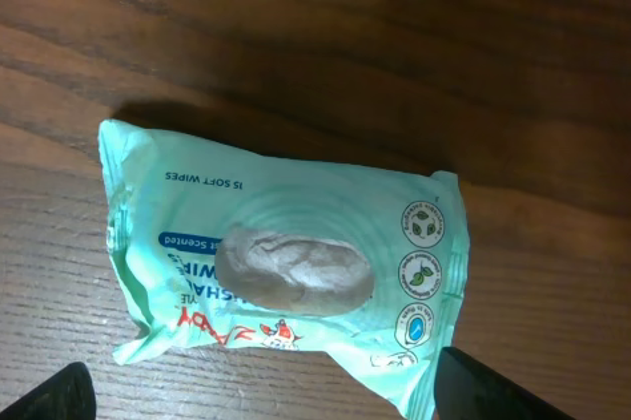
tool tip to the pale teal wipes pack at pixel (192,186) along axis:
4 cm
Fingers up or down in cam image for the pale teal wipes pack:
up
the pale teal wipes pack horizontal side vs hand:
left
